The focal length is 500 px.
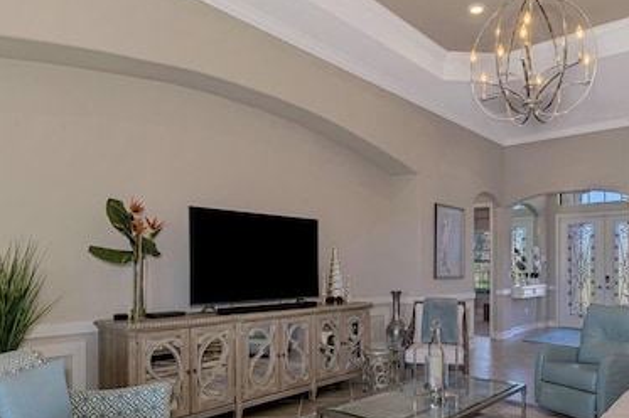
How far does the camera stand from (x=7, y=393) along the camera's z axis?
2349mm

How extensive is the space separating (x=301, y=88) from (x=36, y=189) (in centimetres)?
222

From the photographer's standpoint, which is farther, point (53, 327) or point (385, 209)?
point (385, 209)

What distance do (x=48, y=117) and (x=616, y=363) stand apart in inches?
172

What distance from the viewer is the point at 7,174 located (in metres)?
3.71

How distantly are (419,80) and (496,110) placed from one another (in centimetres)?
153

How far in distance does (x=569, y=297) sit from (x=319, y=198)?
20.3 feet

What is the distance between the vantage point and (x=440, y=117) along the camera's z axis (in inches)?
254

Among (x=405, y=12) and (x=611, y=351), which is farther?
(x=405, y=12)

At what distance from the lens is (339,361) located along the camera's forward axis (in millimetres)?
4829

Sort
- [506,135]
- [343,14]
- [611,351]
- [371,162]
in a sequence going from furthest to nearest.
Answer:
[506,135]
[371,162]
[343,14]
[611,351]

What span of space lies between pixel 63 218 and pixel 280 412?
2261 millimetres

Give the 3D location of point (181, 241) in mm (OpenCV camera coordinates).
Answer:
(-1082, 298, 4442)

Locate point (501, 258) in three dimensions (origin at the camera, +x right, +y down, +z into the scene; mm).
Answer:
(3025, 797, 7740)

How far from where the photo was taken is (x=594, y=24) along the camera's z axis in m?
4.63

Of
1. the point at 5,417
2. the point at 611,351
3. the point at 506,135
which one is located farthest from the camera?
the point at 506,135

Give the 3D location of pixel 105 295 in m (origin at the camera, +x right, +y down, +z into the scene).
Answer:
(-1.55, 0.68, 4.04)

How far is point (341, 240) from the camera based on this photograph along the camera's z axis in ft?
18.7

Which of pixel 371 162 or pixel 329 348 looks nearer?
pixel 329 348

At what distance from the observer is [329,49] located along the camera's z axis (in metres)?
4.89

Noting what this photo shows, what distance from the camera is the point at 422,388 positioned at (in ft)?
10.6

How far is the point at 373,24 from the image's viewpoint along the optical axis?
4.66 m

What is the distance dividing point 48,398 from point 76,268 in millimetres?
1596
